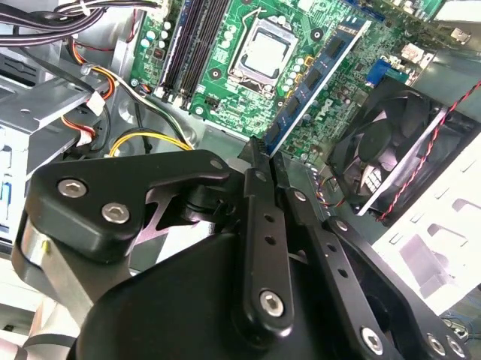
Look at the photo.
If you removed whichever of the black fan @ (383, 142) or the processor socket @ (264, 49) is further left in the image, which would remain? Format: JSON
Answer: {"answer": "the black fan"}
Placing a thin print of this photo face up on a lightbox and looking down, which side would the black fan @ (383, 142) appear on: left or right? Format: JSON
Answer: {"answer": "right"}
If this scene were split into depth-ordered layers for compositing, would the layer for the ram @ (319, 74) sit below the layer for the processor socket @ (264, 49)? Format: JSON
Answer: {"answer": "no"}
If a scanner read this picture from top to bottom, which of the processor socket @ (264, 49) or the black fan @ (383, 142) would get scanned first? Format: JSON
Answer: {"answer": "the processor socket"}
